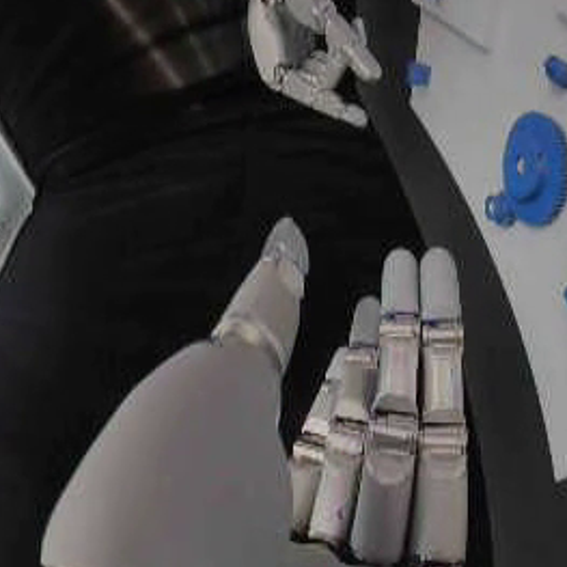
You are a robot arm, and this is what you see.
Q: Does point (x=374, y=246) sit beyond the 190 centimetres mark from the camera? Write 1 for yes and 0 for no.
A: 0
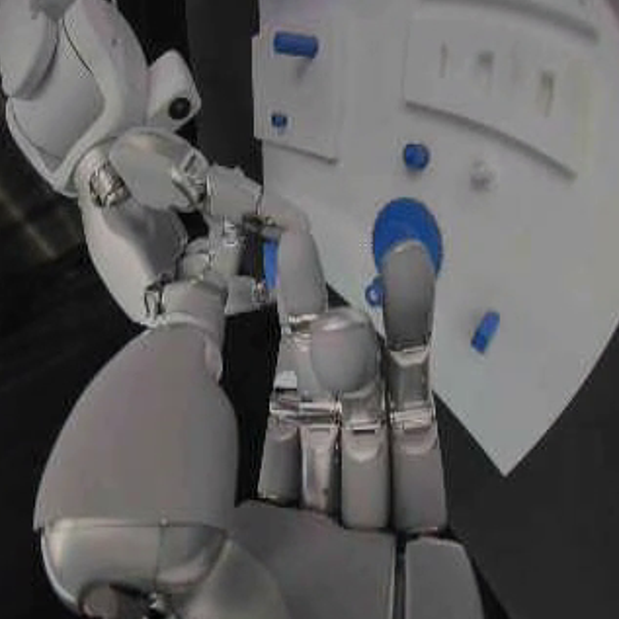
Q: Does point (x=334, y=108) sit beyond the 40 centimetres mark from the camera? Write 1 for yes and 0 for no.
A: 0
